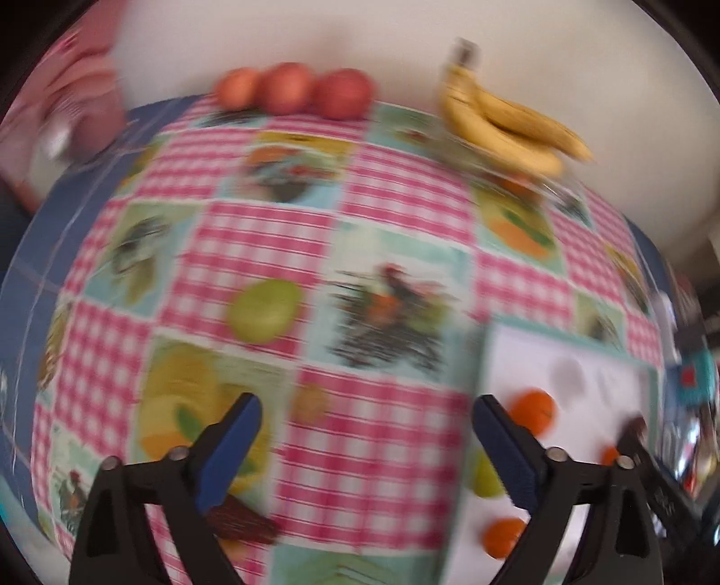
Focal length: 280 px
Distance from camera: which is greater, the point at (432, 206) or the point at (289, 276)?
the point at (432, 206)

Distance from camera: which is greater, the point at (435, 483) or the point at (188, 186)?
the point at (188, 186)

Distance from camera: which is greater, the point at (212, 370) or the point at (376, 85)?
the point at (376, 85)

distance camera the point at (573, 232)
~10.8 inches

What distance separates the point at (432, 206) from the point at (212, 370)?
~9.0 inches

